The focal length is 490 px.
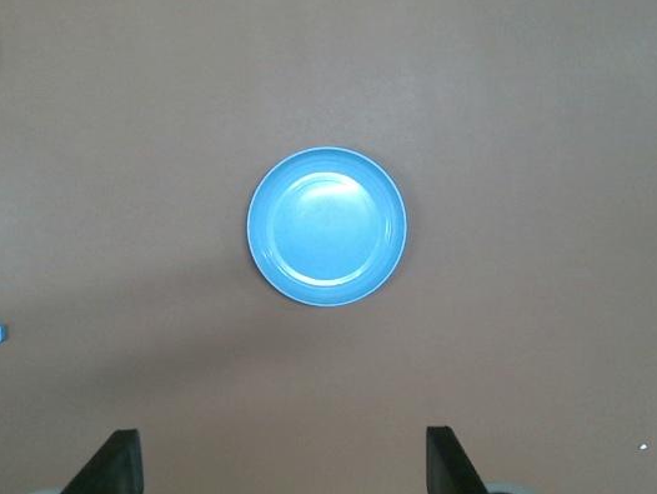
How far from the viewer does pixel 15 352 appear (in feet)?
2.021

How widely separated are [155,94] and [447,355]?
503 millimetres

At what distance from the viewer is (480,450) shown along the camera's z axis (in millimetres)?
671

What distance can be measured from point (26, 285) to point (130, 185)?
7.42 inches

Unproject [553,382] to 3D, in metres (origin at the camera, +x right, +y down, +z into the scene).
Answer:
(0.310, 0.186, 0.664)

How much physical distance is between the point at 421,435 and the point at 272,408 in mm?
209

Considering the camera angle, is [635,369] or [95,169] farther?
[635,369]

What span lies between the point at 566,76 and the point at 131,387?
2.258 ft

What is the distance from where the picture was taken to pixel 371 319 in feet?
2.094

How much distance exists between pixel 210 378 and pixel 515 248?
0.437 meters

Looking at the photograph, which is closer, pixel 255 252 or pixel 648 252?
pixel 255 252

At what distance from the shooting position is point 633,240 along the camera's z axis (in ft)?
2.118

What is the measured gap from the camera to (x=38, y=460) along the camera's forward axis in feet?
2.084

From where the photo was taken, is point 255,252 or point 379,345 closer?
point 255,252

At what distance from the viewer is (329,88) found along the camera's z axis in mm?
600

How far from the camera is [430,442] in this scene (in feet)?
0.465

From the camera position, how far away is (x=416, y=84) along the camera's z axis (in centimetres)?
60.5

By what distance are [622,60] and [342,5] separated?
358mm

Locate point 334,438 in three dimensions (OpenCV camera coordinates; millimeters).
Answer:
(7, 262, 656)

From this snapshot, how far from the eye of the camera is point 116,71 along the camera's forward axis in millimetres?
582

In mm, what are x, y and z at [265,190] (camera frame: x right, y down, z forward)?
(-78, -69, 593)
